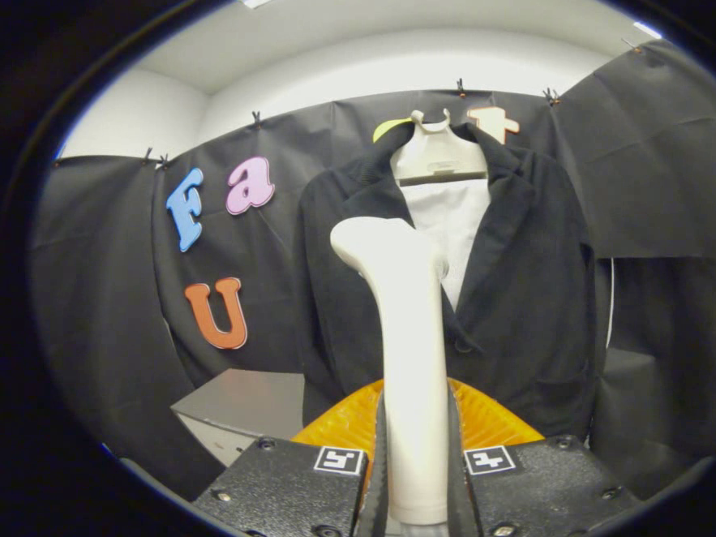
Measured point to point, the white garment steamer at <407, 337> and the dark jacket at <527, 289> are 9 inches apart.
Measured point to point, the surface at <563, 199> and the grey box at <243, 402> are 29 inches apart.
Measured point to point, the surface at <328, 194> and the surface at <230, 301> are 26 inches apart.
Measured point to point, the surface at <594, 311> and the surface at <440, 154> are 13 inches apart.
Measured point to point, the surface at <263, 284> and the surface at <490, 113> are 39 inches apart.
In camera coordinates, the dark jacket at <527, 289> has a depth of 10 inches.
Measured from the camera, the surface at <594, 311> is 9 inches away.
